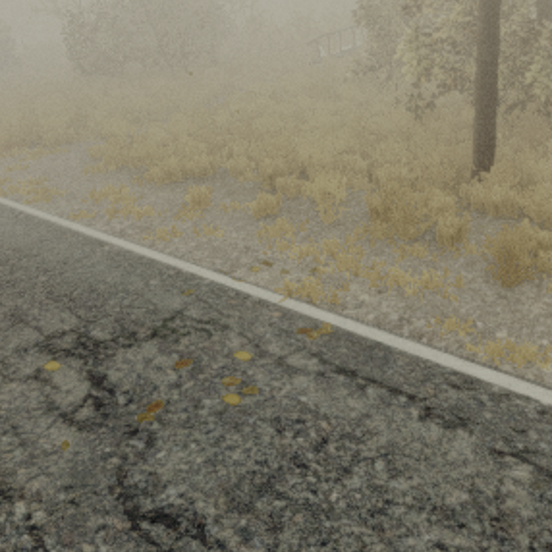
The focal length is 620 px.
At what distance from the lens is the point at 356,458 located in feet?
13.2

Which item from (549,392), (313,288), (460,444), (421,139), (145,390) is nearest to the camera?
(460,444)

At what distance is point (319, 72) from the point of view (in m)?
17.6

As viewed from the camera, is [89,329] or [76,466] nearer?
[76,466]

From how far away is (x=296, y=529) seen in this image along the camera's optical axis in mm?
3570

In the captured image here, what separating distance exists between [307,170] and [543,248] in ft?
13.1

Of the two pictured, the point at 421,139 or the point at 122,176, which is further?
the point at 122,176

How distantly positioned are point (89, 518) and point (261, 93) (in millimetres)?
13708

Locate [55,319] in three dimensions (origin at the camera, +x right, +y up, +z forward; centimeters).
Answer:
(-217, -40, 599)

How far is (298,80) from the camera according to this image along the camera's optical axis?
16619mm

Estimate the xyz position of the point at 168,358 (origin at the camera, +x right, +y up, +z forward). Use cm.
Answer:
(-90, -65, 521)

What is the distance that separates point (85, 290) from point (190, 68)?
18.2 m

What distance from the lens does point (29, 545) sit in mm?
3601

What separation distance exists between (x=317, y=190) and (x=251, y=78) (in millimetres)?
14668

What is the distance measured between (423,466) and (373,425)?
1.47 feet

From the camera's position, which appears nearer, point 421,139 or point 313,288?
point 313,288

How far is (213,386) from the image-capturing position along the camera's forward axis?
480cm

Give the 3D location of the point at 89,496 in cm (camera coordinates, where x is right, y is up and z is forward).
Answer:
(-114, -130, 388)

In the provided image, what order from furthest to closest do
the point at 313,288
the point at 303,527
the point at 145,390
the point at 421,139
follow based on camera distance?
the point at 421,139
the point at 313,288
the point at 145,390
the point at 303,527

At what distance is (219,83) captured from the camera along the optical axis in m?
19.6

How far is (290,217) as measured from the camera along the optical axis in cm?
840

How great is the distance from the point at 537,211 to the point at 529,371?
3046 mm

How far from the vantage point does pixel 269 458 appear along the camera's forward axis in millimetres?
4075
